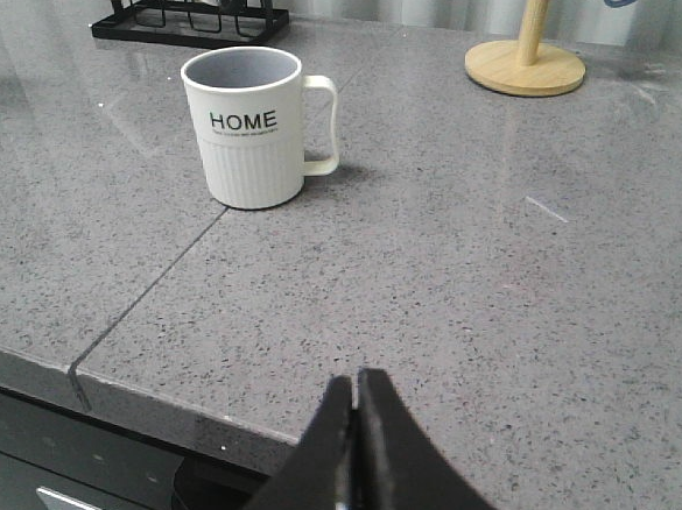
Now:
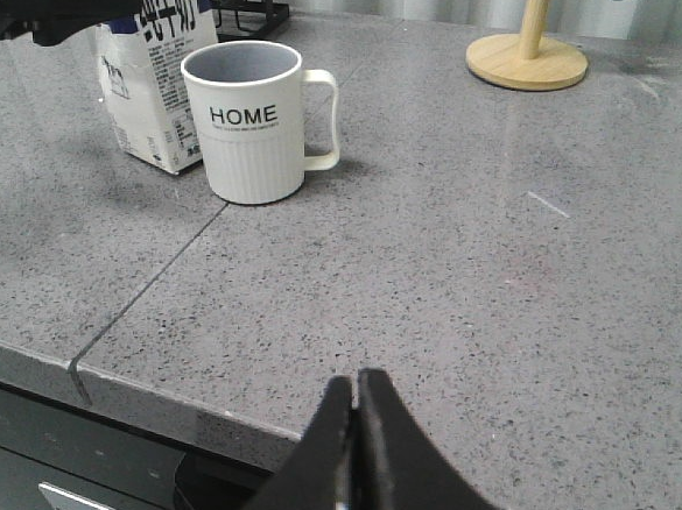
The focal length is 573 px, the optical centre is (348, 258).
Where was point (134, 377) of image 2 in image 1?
[133, 382]
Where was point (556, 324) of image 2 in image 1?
[554, 329]
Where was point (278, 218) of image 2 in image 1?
[277, 223]
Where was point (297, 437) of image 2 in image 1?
[296, 441]
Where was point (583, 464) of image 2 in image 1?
[581, 468]
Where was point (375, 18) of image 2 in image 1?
[375, 24]
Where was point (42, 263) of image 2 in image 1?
[42, 268]
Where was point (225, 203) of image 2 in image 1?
[225, 207]
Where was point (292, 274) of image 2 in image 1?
[291, 278]
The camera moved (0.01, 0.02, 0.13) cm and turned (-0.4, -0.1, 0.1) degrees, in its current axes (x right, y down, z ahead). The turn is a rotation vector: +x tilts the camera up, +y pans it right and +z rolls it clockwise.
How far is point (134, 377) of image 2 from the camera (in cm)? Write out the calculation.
Match in image 1: (133, 382)
Lens distortion: small
With the camera's turn undone = (133, 382) rotated by (0.4, 0.1, -0.1) degrees = (135, 378)
Parallax in x = 135 - 134 = 1 px, too small to triangulate
Depth ≈ 31.0 cm
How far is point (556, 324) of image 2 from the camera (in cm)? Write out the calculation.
Match in image 1: (554, 329)
Lens distortion: small
With the camera's turn undone = (554, 329) rotated by (0.4, 0.1, -0.1) degrees = (555, 325)
Parallax in x = 555 - 556 = -1 px, too small to triangulate
Depth ≈ 33.4 cm
